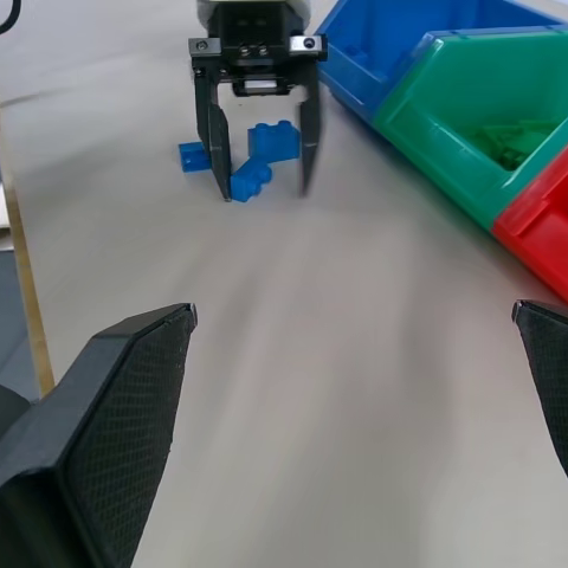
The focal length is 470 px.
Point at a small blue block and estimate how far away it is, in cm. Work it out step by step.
Position in the image: (272, 142)
Opposite edges: (274, 126), (274, 162)
Size in the image = 162 - 126 = 36 px
True size ≈ 2.3 cm
Distance = focal length × true size / size in the image = 470 × 2.3 / 36 = 30.0 cm
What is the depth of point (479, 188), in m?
0.242
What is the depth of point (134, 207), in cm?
25.9
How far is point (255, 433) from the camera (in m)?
0.169
